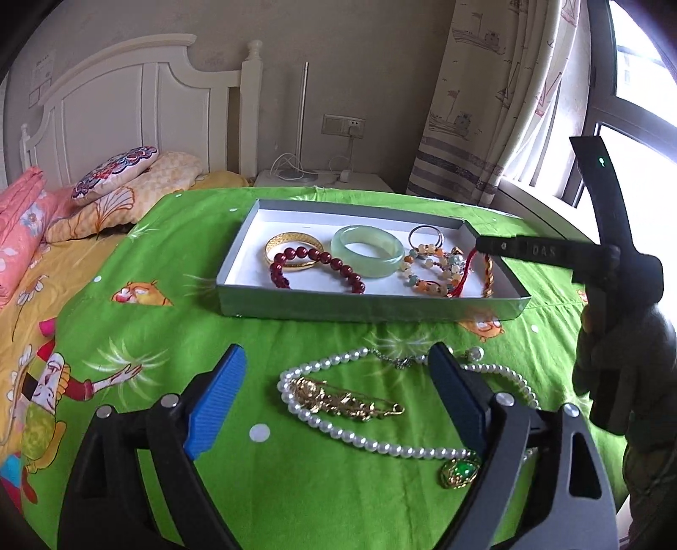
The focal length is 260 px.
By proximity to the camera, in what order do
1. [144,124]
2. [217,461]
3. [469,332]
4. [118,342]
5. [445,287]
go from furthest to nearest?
[144,124] > [445,287] > [469,332] > [118,342] > [217,461]

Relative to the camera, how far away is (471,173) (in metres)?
0.74

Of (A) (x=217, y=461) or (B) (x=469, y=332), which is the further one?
(B) (x=469, y=332)

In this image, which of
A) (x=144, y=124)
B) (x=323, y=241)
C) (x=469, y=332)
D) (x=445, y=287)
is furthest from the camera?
(x=144, y=124)

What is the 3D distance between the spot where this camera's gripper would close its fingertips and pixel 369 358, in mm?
60

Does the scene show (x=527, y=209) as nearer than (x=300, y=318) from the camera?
No

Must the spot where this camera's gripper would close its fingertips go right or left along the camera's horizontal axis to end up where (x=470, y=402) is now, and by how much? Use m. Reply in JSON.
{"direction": "right", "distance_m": 0.044}

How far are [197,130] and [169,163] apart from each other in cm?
19.8

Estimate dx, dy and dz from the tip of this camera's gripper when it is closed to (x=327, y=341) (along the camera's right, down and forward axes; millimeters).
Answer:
(-7, 12, 59)

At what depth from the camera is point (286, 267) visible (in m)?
0.24

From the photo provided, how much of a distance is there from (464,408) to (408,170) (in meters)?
1.21

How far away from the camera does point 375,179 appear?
103.5 cm

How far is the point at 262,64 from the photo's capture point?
2.364 ft

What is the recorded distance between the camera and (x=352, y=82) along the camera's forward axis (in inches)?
32.72

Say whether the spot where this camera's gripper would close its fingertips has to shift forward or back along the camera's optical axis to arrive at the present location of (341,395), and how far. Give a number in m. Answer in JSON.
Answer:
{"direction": "forward", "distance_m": 0.022}

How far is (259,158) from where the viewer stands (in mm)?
968

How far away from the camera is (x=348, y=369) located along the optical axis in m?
0.17

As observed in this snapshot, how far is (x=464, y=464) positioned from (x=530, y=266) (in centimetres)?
34.0

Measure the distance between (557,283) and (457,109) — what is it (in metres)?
0.67

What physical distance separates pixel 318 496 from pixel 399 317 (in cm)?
14.5

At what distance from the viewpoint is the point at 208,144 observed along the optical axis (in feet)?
2.82

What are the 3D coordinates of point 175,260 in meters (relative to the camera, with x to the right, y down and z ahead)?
(-0.172, -0.019, 0.239)

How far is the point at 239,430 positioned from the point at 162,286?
0.515ft

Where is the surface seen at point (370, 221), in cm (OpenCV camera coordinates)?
(4.3, -7.4, 33.2)

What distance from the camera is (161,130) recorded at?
2.500ft

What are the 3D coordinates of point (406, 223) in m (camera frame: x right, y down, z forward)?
(0.093, -0.074, 0.338)

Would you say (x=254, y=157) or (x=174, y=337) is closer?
(x=174, y=337)
